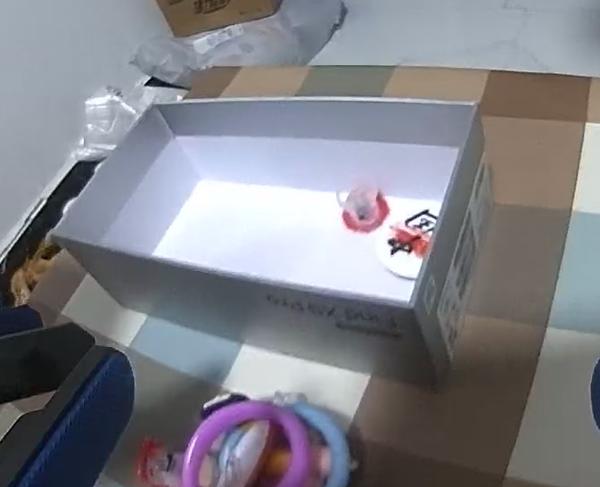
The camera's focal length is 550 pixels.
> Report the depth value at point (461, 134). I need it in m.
About 0.218 m.
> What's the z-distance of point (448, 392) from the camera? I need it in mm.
About 200 mm.
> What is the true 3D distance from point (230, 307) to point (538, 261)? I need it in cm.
About 13.0 cm.
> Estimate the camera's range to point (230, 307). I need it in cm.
About 21.5 cm.
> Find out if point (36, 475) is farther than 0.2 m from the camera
No.
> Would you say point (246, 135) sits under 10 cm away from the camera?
No.
